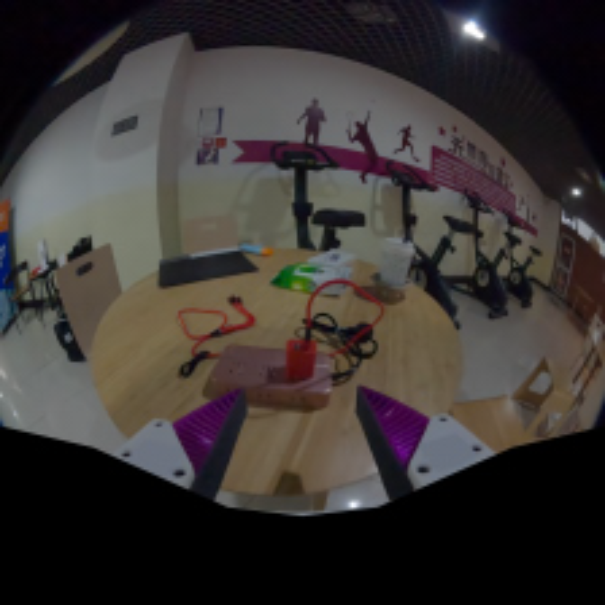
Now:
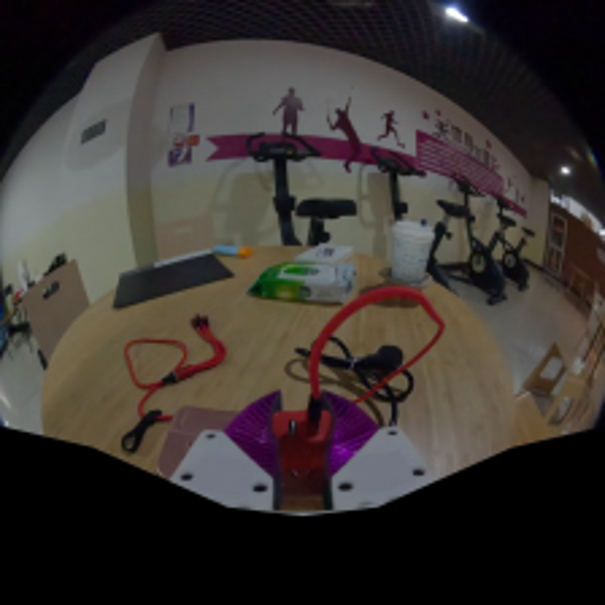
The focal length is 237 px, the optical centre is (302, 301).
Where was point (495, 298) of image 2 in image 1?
[496, 312]
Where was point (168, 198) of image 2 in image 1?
[194, 195]
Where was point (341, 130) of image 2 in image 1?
[360, 143]
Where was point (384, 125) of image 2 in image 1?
[401, 139]
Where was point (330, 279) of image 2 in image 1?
[332, 278]
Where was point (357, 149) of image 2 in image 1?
[374, 162]
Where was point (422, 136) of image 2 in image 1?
[438, 152]
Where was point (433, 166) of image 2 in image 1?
[447, 182]
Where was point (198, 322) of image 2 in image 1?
[233, 300]
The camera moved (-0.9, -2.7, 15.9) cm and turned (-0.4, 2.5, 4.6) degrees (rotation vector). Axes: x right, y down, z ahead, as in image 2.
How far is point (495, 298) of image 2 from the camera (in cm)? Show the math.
In image 1: (496, 312)
Lens distortion: too large to triangulate
Estimated depth ≈ 206.4 cm
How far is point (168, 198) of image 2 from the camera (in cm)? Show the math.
In image 1: (194, 195)
Lens distortion: too large to triangulate
Estimated depth ≈ 160.7 cm
